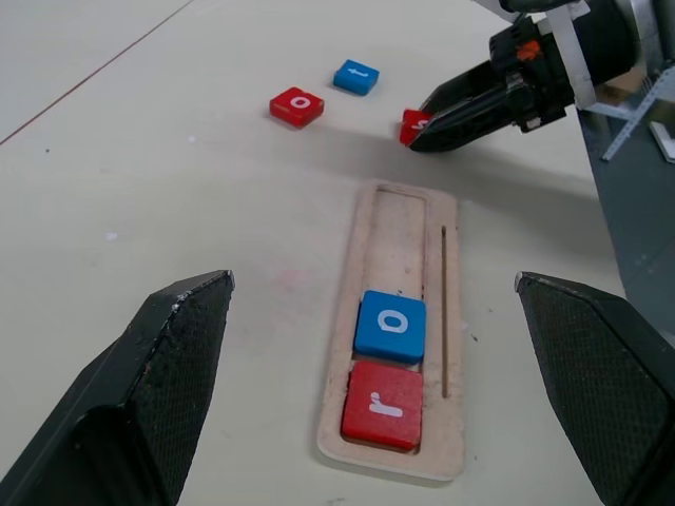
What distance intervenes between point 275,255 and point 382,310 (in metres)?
0.058

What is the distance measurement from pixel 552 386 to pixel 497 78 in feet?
0.758

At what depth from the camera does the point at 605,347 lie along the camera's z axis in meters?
0.070

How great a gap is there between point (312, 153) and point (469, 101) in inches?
4.05

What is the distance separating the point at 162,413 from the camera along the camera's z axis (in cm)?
6.4

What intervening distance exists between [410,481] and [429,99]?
0.246 meters

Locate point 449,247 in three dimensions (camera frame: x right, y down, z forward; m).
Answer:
(0.061, -0.005, 0.221)

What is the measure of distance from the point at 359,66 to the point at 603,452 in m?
0.316

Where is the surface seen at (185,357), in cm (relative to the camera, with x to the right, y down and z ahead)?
(-2.6, 1.8, 7.2)

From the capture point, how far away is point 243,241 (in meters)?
0.204

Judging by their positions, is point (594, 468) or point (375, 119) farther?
point (375, 119)

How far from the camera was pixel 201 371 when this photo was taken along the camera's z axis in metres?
0.079

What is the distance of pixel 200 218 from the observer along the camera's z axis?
0.209m

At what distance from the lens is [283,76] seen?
0.312 meters

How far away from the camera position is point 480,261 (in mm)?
222

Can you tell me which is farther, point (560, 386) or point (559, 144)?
point (559, 144)

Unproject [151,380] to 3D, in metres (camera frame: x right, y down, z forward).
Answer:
(-0.027, 0.019, 0.061)

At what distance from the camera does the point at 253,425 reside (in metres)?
0.149

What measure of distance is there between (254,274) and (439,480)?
11.3 centimetres

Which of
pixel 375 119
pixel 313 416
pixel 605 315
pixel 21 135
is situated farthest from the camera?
pixel 375 119

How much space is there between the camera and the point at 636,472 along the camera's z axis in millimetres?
63

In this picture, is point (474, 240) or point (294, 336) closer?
point (294, 336)

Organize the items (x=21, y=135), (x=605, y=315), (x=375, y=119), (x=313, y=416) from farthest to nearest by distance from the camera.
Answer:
(x=375, y=119), (x=21, y=135), (x=313, y=416), (x=605, y=315)
